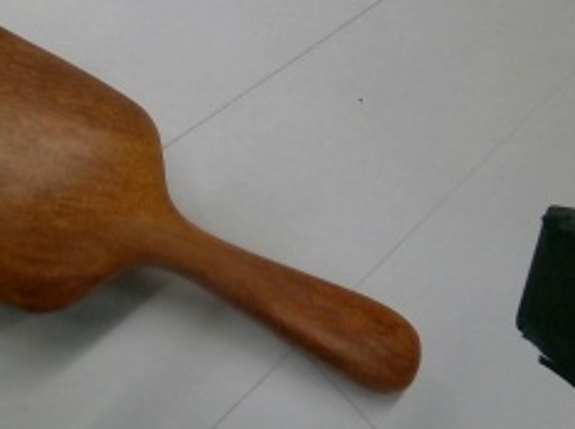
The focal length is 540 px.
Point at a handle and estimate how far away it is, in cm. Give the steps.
Pixel: (329, 319)
Edge pixels: (169, 224), (415, 370)
Size in pixels = sqrt((415 - 169)^2 + (370 - 224)^2) = 286 px
Physical size ≈ 9.7 cm
Distance from the camera = focal length * physical size / size in pixels = 540 * 9.7 / 286 = 18.3 cm
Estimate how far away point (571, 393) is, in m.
0.206
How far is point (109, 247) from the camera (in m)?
0.162
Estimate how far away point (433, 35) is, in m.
0.261
